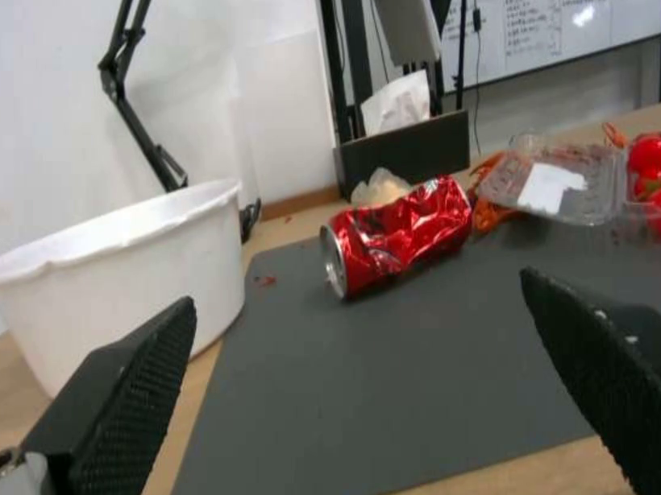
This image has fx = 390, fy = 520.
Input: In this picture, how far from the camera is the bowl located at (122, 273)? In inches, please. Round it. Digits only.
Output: 10
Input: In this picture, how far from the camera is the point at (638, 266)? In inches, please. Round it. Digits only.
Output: 11
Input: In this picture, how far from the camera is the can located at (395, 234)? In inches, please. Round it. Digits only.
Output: 13
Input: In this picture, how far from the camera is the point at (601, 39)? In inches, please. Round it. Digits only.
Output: 98
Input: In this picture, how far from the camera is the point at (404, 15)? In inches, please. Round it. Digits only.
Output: 53
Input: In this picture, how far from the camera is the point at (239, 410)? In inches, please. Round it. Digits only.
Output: 9
